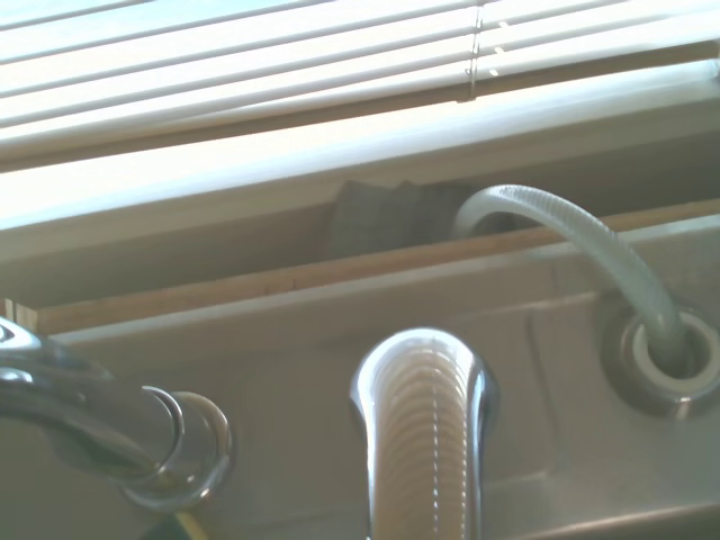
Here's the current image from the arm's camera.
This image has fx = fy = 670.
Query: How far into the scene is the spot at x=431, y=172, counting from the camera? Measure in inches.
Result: 14.6 in.
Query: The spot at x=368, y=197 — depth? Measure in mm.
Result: 375 mm.
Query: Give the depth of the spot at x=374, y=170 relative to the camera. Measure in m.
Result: 0.369 m.
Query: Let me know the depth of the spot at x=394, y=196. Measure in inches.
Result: 14.8 in.
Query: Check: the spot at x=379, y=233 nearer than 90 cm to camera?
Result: Yep.
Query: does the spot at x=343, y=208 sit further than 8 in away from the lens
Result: Yep.
